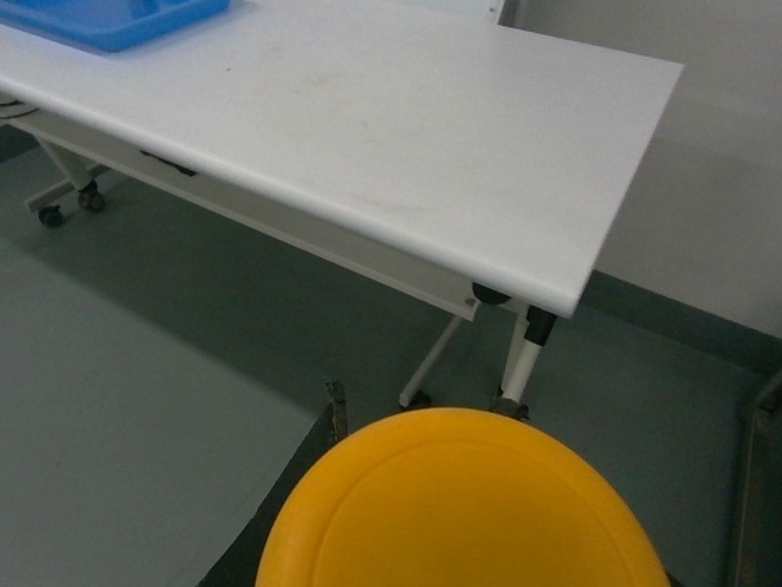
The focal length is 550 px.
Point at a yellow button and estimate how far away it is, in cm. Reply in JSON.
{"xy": [465, 521], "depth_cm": 6.9}
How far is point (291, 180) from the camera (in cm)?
48.2
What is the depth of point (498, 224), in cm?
44.4
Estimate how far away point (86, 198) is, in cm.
163.3
